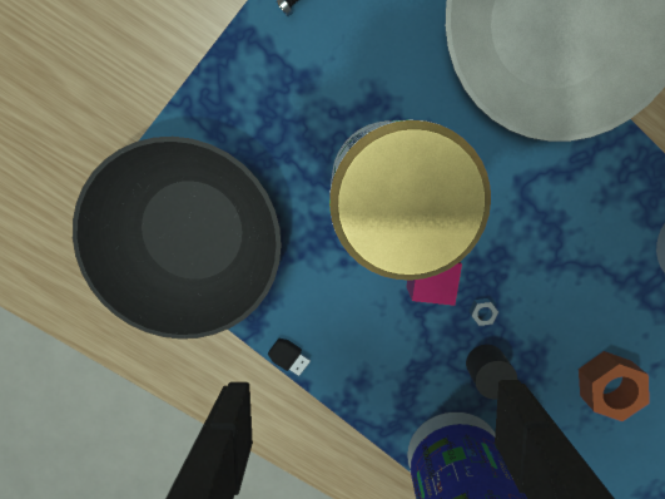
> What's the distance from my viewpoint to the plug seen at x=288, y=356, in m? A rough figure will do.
Maybe 0.35m.
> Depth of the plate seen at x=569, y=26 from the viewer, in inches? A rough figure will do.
The plate seen at x=569, y=26 sits about 12in away.
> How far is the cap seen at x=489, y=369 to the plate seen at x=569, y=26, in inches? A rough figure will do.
About 9in, straight-line.
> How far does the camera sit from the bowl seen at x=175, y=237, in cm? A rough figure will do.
That's 34cm.
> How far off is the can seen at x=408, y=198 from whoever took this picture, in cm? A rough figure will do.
The can seen at x=408, y=198 sits about 22cm away.
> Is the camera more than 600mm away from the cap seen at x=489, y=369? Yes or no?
No
